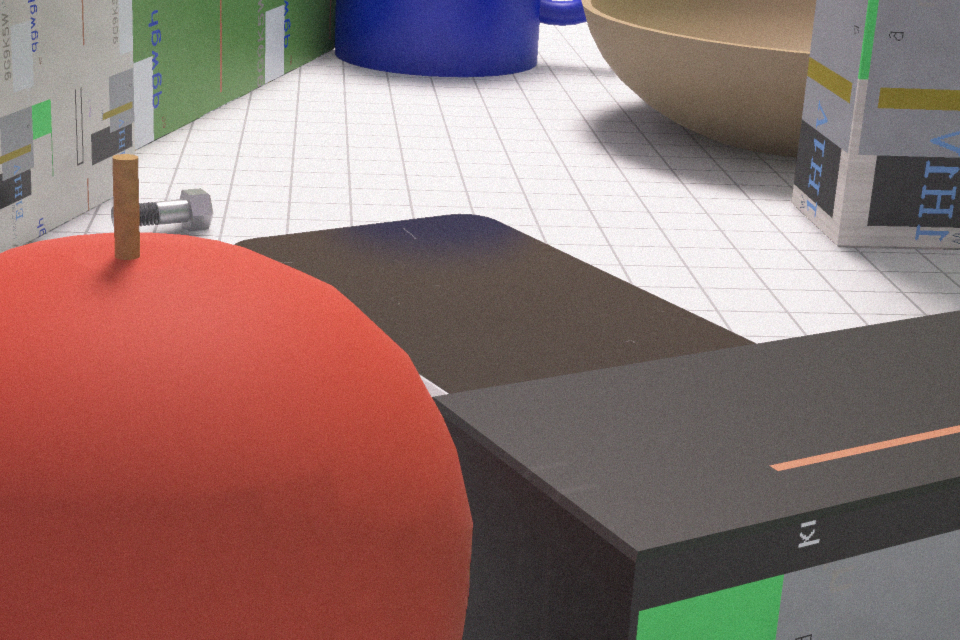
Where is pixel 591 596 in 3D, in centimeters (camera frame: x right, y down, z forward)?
(1.2, 3.1, 17.6)

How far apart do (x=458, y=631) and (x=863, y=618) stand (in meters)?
0.05

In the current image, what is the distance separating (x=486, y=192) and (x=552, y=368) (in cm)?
15.7

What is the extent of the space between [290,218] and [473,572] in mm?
227

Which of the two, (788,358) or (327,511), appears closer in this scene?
(327,511)

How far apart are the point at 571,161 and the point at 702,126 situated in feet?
0.15

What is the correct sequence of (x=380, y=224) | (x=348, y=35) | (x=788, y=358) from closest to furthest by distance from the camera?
(x=788, y=358), (x=380, y=224), (x=348, y=35)

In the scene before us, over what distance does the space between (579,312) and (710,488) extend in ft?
0.49

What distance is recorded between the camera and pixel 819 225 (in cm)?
42.9

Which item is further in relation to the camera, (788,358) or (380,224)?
(380,224)

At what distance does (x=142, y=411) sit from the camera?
0.461 feet

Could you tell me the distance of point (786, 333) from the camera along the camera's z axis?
35.0 centimetres

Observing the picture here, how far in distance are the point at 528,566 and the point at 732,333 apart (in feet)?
0.48

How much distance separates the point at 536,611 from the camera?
187mm

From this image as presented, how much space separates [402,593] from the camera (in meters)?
0.15

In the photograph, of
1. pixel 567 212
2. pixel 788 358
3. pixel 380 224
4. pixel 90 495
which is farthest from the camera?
pixel 567 212

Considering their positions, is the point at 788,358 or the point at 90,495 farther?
the point at 788,358

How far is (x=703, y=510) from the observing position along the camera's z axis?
17.8cm

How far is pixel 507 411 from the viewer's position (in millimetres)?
202

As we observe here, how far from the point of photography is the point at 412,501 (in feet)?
0.50

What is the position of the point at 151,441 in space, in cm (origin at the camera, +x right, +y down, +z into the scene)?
(-2.9, 1.1, 13.9)

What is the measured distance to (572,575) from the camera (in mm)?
179

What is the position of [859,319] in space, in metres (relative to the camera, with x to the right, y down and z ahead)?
(0.086, 0.000, 0.362)
